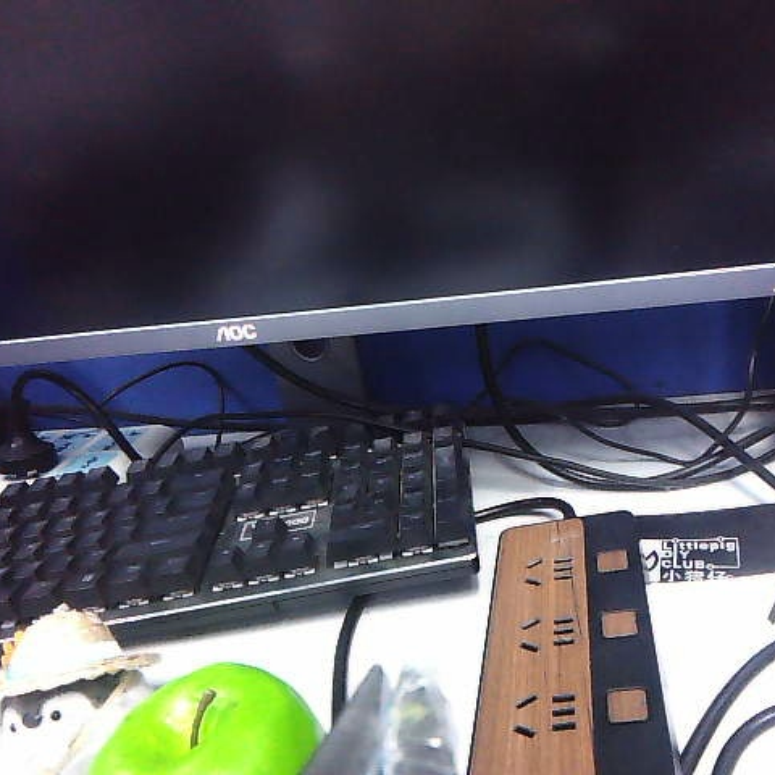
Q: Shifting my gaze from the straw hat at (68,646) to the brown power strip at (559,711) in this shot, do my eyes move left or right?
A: right
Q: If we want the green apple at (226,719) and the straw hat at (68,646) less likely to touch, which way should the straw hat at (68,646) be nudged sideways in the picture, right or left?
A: left
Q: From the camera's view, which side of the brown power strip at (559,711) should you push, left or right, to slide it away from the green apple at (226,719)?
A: left
